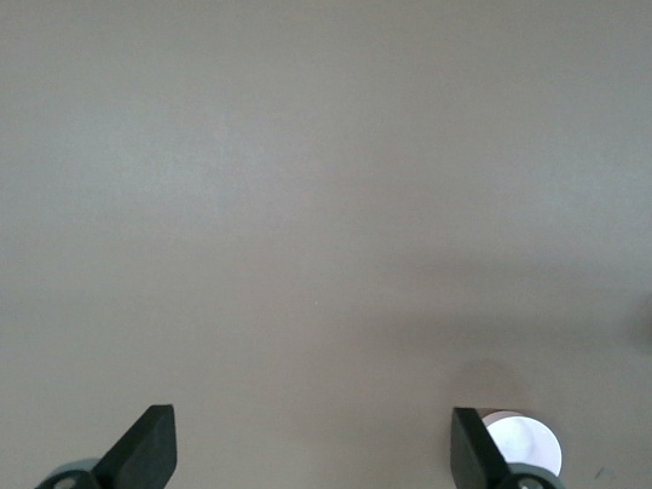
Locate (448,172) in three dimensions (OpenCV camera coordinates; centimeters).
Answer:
(15.7, -9.2, 59.8)

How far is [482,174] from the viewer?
1.958 ft

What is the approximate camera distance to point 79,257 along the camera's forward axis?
61.9 cm

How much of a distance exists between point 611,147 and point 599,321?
228 mm

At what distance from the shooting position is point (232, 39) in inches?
23.39

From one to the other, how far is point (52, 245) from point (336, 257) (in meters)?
0.370

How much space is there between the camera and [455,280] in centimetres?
60.7

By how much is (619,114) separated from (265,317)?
1.726 feet

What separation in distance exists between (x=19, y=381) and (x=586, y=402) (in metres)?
0.764

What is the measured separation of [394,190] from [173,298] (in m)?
0.320

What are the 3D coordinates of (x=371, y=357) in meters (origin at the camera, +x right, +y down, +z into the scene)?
(0.061, 0.150, 0.617)

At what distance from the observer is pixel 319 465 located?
630 millimetres

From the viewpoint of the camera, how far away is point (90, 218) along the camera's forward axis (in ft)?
2.017

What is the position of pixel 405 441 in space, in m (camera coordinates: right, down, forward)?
(0.109, 0.267, 0.624)

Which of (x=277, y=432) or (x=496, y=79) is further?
(x=277, y=432)

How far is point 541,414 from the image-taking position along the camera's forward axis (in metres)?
0.616

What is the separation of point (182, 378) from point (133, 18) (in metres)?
0.463

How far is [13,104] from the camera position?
607 mm

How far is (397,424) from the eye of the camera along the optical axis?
62.2 cm
